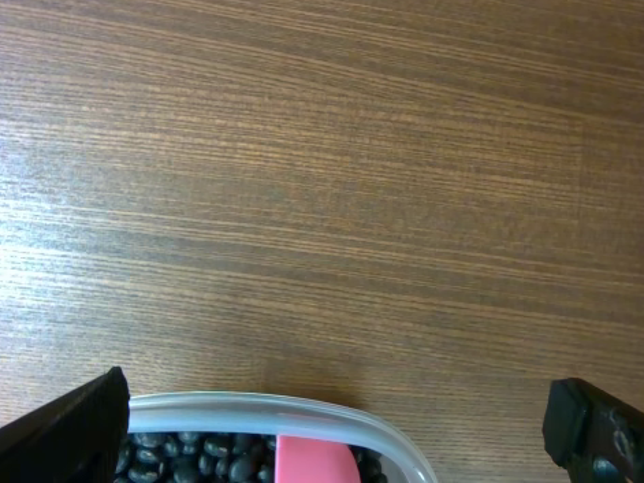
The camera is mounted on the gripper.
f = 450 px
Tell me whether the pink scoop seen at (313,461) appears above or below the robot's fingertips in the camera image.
The pink scoop seen at (313,461) appears below the robot's fingertips in the camera image.
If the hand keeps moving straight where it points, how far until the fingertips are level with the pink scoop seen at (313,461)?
Close to 0.048 metres.
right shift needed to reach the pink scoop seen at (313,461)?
no
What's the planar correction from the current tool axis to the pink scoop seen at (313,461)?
The gripper should go 0.012 metres to the left and 0.080 metres down.
